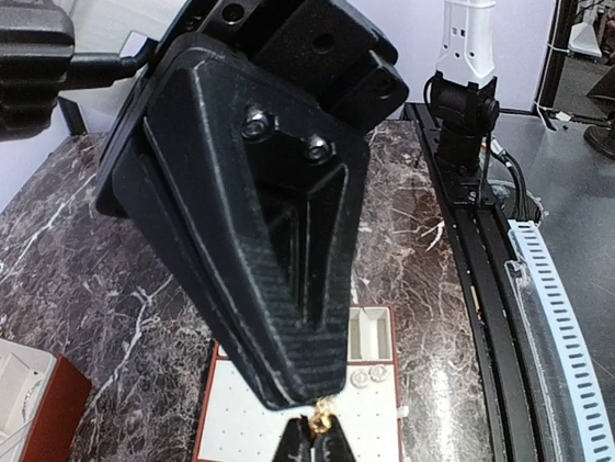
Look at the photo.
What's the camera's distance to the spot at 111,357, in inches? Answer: 12.7 inches
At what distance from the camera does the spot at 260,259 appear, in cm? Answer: 7.5 centimeters
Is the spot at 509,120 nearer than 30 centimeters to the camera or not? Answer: no
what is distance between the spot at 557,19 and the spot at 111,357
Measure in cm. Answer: 84.6 centimeters
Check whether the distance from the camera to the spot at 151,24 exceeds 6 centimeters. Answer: yes
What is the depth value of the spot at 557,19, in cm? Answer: 50.6 centimeters
